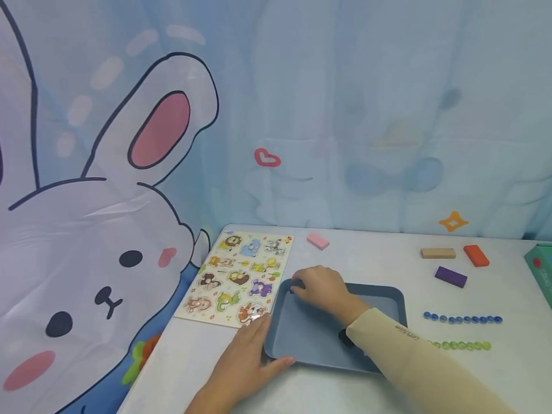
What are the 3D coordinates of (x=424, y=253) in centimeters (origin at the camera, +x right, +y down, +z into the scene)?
(37.0, 12.8, 65.5)

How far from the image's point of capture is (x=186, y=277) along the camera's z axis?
0.71m

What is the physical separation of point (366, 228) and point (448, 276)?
0.776 ft

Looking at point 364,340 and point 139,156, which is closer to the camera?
point 364,340

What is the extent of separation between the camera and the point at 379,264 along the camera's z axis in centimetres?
65.4

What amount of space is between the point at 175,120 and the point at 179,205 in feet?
0.65

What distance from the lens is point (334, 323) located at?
1.852 feet

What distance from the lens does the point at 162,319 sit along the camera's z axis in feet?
2.12

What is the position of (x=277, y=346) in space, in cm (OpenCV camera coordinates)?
(0.3, 31.8, 56.7)

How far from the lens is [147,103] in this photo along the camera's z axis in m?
0.49

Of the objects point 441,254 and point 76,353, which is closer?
point 76,353

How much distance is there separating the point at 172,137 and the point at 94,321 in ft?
1.28

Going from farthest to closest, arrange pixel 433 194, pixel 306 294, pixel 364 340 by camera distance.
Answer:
pixel 433 194
pixel 306 294
pixel 364 340

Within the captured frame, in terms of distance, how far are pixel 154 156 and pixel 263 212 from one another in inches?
14.44

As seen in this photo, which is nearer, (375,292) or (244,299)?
(375,292)

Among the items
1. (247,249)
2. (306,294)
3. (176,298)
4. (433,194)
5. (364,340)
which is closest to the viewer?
(364,340)

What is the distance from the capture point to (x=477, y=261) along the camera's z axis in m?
0.61

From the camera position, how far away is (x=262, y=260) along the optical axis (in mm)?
749

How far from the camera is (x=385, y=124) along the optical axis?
52.9cm

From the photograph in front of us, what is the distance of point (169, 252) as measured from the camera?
627 mm

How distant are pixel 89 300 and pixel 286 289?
1.205 ft

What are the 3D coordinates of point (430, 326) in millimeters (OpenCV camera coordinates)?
(308, 266, 526)

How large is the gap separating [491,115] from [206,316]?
733 mm
